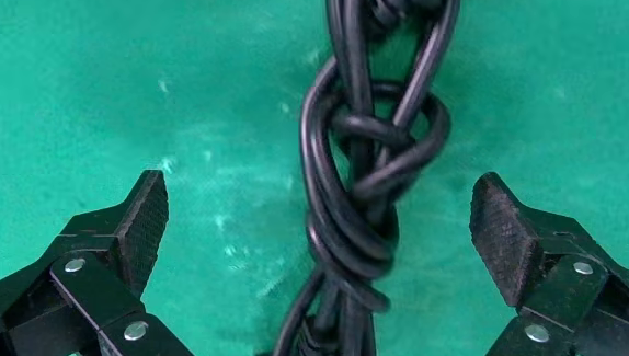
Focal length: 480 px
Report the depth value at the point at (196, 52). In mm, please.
171
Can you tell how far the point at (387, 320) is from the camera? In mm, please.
214
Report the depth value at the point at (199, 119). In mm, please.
180
